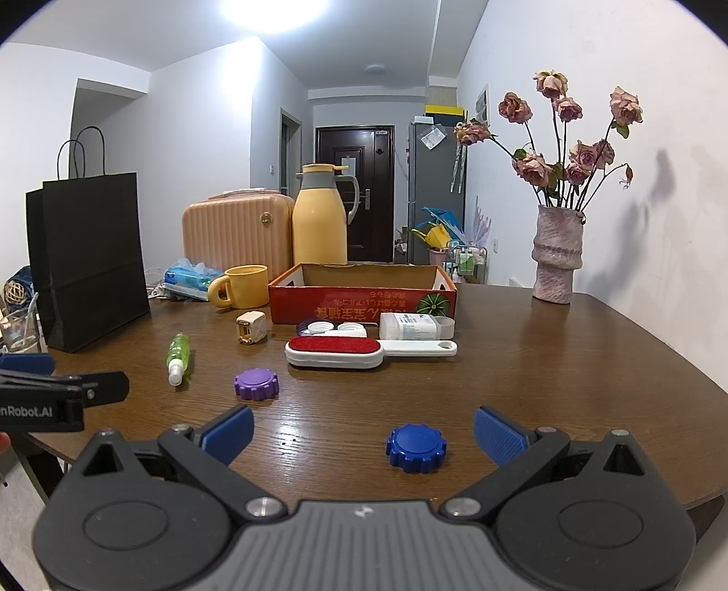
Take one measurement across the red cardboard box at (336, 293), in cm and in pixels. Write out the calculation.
Physical span ≈ 32.3 cm
Edges: (269, 294), (456, 293)
Span in pixels = √((456 - 269)² + (294 - 293)²) = 187 px
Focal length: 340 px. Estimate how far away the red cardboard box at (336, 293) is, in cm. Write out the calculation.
Depth = focal length · physical span / span in pixels = 340 · 32.3 / 187 = 58.7 cm
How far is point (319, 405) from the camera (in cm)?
36.7
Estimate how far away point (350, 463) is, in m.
0.283
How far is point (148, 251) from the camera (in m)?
3.076
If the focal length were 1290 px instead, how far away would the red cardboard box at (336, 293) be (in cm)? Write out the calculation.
Depth = focal length · physical span / span in pixels = 1290 · 32.3 / 187 = 222.8 cm
